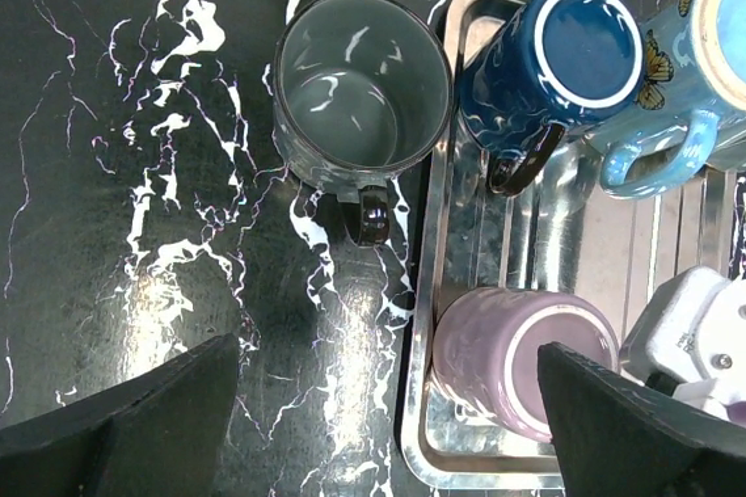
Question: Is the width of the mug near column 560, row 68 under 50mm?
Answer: No

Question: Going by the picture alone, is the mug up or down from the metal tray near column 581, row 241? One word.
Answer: Up

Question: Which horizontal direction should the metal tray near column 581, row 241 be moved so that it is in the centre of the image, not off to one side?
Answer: Left

